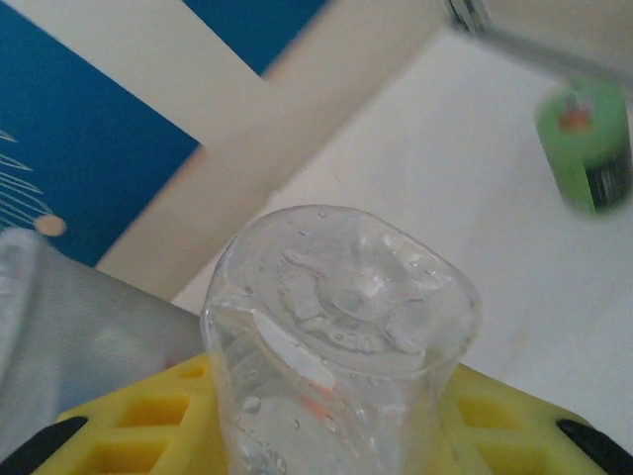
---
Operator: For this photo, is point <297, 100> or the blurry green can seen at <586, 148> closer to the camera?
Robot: blurry green can seen at <586, 148>
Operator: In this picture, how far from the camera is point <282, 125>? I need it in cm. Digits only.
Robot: 57.5
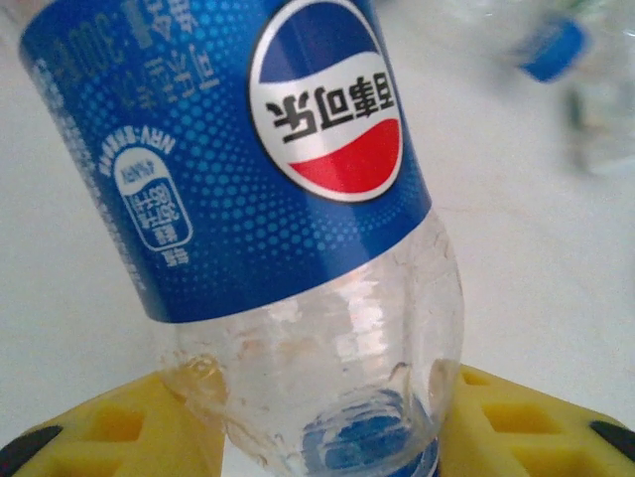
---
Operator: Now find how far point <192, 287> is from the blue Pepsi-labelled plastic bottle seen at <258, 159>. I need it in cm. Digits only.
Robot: 2.5
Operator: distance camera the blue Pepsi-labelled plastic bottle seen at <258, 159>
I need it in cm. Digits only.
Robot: 6.3
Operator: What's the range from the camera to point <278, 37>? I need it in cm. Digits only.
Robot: 6.2
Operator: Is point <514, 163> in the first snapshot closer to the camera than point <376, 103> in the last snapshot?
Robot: no
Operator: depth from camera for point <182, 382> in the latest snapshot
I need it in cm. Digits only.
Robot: 7.4
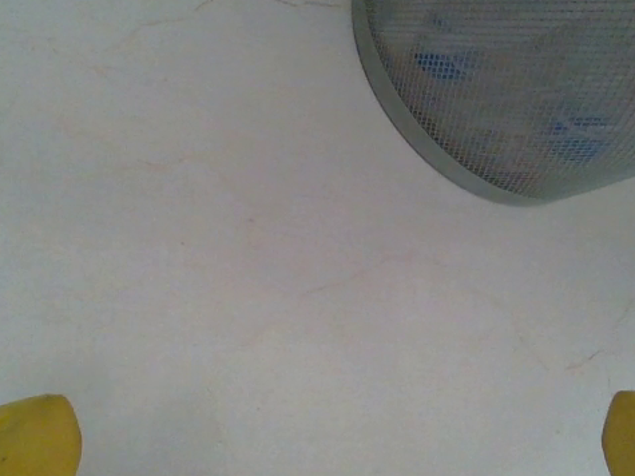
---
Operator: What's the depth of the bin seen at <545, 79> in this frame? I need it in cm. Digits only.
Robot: 22.2
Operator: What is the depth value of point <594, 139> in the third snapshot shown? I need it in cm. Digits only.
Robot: 24.1
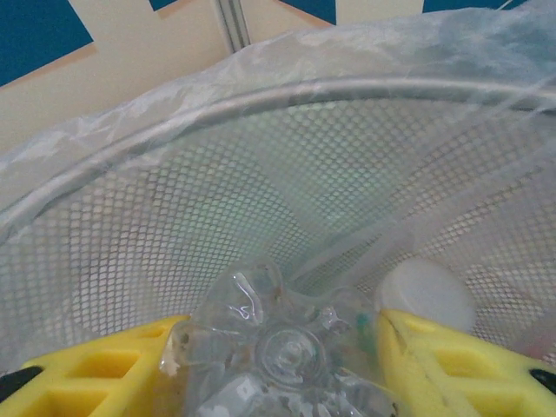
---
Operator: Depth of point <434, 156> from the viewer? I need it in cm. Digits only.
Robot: 12.0
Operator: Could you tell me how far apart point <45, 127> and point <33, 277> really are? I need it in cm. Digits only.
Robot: 57.6
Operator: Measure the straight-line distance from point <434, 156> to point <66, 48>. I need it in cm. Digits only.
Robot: 59.2
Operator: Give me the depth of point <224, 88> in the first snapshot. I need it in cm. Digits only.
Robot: 51.3
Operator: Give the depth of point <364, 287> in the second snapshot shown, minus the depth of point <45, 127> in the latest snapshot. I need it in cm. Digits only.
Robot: -49.7
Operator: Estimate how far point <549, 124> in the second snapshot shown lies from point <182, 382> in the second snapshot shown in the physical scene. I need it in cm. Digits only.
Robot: 25.8
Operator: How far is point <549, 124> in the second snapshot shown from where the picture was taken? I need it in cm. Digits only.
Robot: 24.1
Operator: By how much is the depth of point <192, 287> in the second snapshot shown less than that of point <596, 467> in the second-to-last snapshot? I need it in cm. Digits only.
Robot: 23.0
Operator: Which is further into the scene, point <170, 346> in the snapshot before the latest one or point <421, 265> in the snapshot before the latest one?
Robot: point <421, 265> in the snapshot before the latest one
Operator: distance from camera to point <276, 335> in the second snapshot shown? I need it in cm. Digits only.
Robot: 6.8
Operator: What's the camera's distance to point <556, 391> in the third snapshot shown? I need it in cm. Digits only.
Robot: 30.0
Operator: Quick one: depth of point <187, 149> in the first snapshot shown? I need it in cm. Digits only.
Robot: 54.8
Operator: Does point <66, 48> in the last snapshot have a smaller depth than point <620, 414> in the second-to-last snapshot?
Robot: no
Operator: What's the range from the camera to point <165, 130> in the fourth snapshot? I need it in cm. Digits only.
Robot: 10.9
